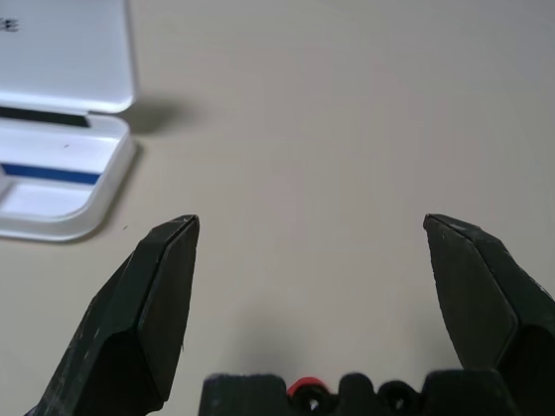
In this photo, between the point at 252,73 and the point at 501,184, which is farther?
the point at 252,73

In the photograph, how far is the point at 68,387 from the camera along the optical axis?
6.4 centimetres

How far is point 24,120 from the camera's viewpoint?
0.815 ft

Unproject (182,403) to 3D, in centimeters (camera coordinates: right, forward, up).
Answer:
(-3.6, 14.9, -7.5)

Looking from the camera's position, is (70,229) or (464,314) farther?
(70,229)

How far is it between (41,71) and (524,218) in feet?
0.98

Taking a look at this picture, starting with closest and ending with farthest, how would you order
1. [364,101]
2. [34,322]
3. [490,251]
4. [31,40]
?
[490,251] → [34,322] → [31,40] → [364,101]

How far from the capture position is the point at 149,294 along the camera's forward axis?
8.2cm

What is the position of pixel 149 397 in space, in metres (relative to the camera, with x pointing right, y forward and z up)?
(-0.028, 0.084, -0.041)

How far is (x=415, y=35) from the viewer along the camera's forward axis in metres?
0.37

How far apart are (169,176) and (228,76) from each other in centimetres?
11.1

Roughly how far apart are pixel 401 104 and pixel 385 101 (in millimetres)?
12

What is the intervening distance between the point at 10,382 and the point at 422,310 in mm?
172

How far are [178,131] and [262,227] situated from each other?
0.10m

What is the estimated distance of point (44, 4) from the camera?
0.22 m

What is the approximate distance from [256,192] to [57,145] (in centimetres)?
13.1

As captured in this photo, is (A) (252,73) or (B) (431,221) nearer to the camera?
(B) (431,221)

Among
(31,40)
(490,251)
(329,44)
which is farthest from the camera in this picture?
(329,44)

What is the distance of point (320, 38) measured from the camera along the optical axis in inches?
13.89

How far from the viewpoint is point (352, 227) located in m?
0.20

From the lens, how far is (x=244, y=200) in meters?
0.22

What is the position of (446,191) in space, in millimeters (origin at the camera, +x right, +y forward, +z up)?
(98, 226, 10)

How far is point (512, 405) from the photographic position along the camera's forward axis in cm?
5.6
